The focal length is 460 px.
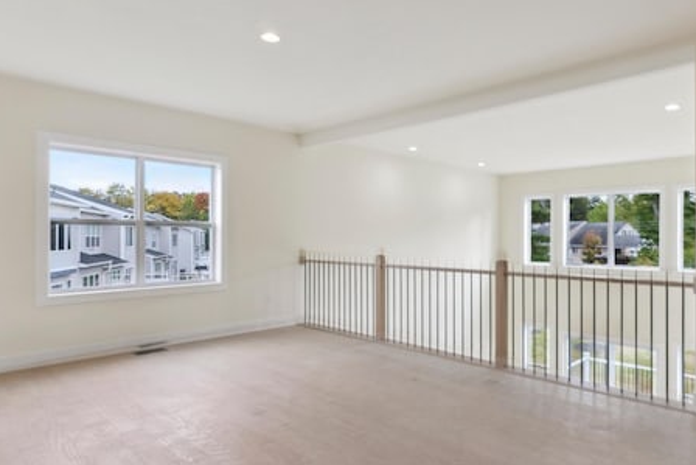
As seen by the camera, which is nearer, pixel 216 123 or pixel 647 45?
pixel 647 45

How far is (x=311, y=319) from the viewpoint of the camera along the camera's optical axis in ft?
21.3

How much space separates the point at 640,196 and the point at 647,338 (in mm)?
2628

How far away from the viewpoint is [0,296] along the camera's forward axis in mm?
4253

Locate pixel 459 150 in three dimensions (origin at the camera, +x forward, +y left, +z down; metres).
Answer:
(7.26, -1.80, -1.33)

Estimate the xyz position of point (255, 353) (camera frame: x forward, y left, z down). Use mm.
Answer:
(4884, 963, 1275)

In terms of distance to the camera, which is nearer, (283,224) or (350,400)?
(350,400)

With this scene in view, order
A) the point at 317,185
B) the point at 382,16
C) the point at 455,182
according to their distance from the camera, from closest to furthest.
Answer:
the point at 382,16 → the point at 317,185 → the point at 455,182

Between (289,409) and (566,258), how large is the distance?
7812 millimetres

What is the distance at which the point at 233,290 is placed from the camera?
584 cm

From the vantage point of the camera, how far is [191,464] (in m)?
2.57

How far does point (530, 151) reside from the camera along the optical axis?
284 inches

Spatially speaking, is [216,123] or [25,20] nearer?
[25,20]

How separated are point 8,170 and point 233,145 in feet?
7.53

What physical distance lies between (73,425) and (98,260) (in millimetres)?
2179

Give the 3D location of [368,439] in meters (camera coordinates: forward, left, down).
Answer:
(2.84, -0.14, 1.28)

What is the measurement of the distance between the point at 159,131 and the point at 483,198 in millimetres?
6811

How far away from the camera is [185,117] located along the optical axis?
5.37 m

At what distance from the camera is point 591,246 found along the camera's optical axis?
29.5 feet

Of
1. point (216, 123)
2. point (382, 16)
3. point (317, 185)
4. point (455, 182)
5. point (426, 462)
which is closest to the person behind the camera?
point (426, 462)

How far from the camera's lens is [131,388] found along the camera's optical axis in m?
3.83

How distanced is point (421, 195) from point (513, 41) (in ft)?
16.6

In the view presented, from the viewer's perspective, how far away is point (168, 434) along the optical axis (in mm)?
2950
